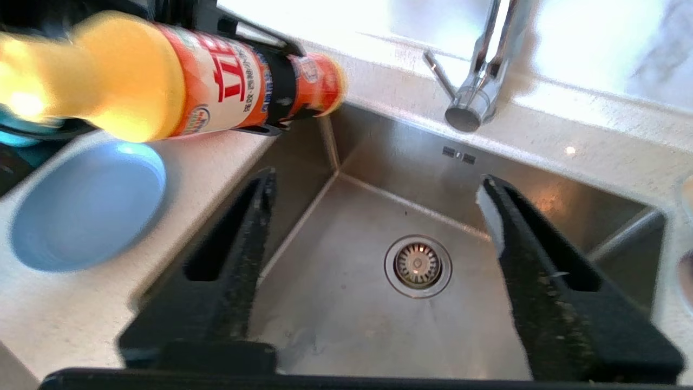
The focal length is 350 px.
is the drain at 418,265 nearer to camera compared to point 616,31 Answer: Nope.
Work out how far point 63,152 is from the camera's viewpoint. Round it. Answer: Close to 58 cm.
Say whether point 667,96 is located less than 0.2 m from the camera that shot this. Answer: Nope.
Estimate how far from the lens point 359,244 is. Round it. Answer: It's roughly 66 cm from the lens.
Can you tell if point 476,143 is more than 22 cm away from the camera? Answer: Yep.
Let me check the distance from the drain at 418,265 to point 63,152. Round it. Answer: Straight line: 64 cm.
